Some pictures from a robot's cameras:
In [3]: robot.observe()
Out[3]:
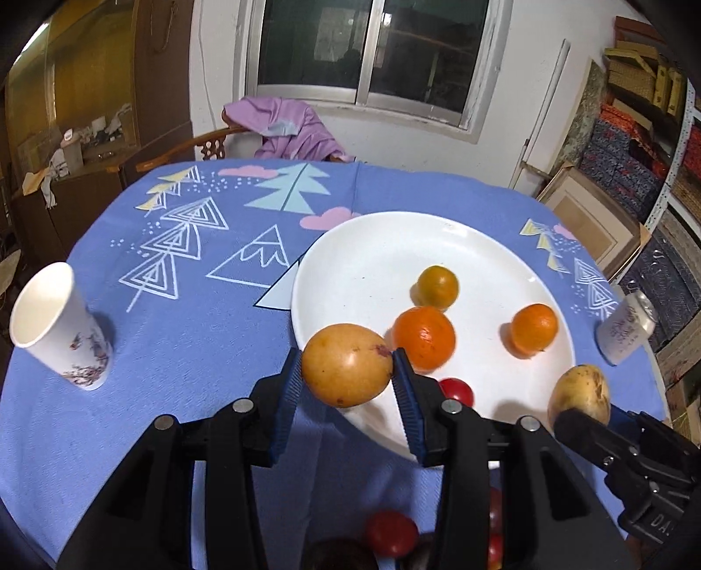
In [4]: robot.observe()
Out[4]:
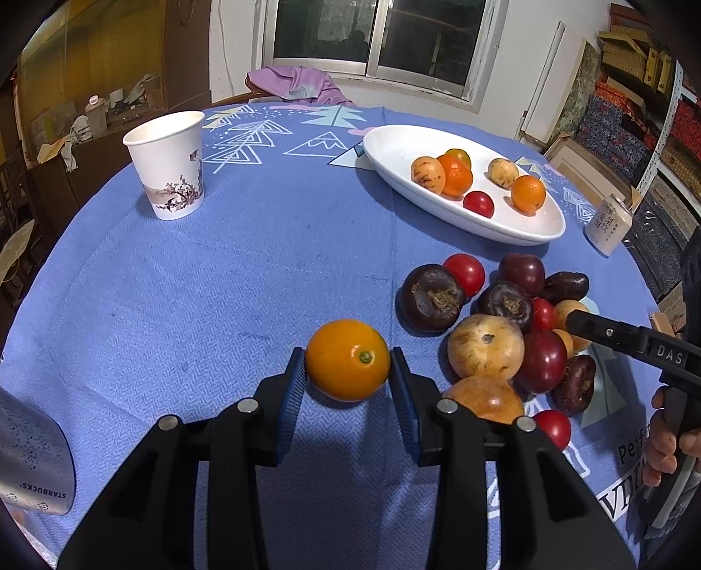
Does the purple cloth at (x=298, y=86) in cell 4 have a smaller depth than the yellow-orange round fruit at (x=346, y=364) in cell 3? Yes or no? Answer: no
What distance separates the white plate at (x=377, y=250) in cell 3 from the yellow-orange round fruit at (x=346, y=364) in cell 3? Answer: 17.7 centimetres
